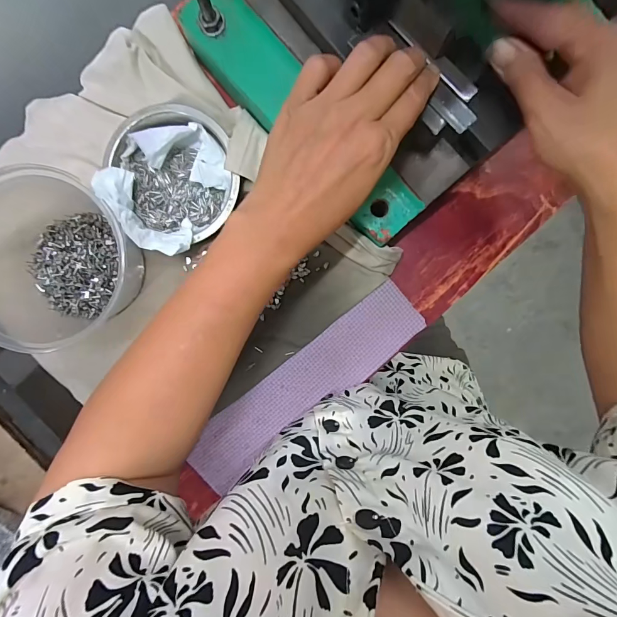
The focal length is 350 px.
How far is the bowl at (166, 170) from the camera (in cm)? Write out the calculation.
Edges: (126, 118), (214, 233)
Real size ≈ 13.5 cm
Apparent size = sqrt((214 - 126)^2 + (233 - 118)^2) = 145 px
Distance from the camera = focal length * real size / apparent size = 350 * 13.5 / 145 = 32.6 cm
